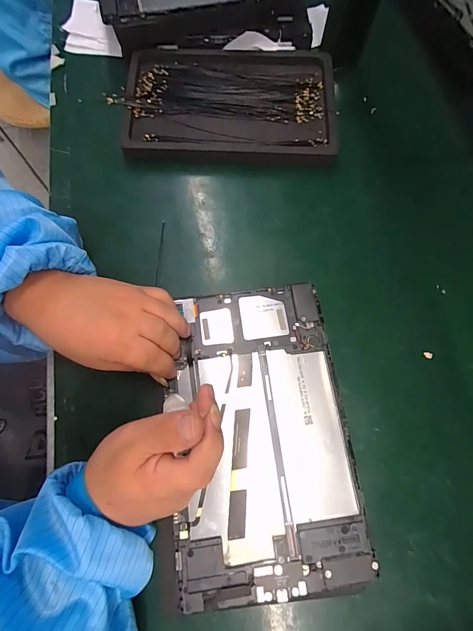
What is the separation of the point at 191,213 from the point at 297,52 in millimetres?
258

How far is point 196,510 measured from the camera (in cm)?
25.3

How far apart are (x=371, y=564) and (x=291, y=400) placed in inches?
5.11

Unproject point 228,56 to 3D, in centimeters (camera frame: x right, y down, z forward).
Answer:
(-1.0, -32.9, 41.0)

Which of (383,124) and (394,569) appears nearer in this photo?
(394,569)

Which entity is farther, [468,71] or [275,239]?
[468,71]

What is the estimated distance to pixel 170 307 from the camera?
0.883ft

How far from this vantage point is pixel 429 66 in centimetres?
43.6

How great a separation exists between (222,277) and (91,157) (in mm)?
210

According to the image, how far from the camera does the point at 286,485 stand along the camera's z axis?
0.260 m

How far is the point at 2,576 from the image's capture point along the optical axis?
0.184m

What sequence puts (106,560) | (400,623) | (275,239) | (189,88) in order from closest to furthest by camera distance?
(106,560)
(400,623)
(275,239)
(189,88)

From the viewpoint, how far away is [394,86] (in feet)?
1.394

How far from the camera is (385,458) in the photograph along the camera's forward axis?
289 millimetres

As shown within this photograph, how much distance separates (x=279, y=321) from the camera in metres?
0.303

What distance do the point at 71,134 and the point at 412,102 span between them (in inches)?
17.09

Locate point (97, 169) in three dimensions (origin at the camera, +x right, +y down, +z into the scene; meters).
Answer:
(-0.157, -0.165, 0.365)

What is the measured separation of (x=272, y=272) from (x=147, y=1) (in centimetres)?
37.1

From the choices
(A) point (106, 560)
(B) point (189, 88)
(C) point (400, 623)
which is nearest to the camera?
(A) point (106, 560)

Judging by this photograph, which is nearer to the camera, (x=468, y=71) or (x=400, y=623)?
(x=400, y=623)

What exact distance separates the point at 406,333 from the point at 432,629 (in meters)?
0.237

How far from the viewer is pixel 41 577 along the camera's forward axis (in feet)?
0.633

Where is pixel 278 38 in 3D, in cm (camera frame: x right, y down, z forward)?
(5.3, -35.3, 41.1)
